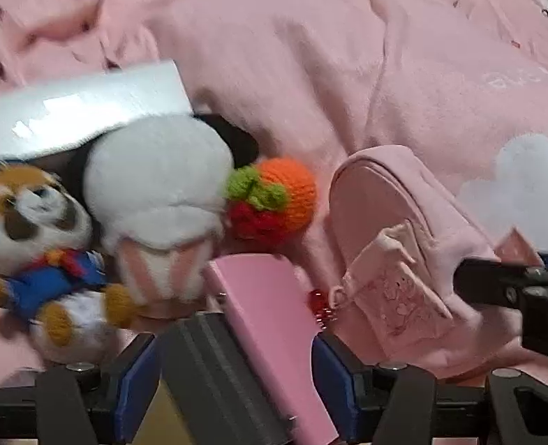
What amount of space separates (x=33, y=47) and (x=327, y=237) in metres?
0.285

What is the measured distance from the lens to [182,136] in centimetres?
28.0

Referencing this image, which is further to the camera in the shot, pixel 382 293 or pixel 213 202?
pixel 213 202

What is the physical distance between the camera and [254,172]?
0.294 m

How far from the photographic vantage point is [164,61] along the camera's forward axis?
0.365 m

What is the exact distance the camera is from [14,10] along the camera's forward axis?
1.203ft

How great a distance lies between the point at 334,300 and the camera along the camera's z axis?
0.272 metres

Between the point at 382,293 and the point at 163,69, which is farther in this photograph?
the point at 163,69

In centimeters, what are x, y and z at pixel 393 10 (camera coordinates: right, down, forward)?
(9.2, -15.9, 36.4)

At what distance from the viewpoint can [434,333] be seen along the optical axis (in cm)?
22.7

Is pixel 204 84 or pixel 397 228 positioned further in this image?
pixel 204 84

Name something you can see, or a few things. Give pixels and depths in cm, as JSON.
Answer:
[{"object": "flat pink case", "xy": [272, 327], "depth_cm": 24.5}, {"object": "grey ribbed box", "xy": [225, 393], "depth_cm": 22.3}, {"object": "flat white box", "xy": [72, 111], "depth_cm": 30.8}, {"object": "white plush", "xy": [156, 180], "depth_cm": 26.6}]

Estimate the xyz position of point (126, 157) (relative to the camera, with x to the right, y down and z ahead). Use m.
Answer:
(-0.078, -0.035, 0.270)

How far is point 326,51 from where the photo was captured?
1.037 feet

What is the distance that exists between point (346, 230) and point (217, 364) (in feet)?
0.315

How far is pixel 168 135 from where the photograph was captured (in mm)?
277

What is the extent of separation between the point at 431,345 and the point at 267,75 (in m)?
0.195

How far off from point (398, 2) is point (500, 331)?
0.274 meters
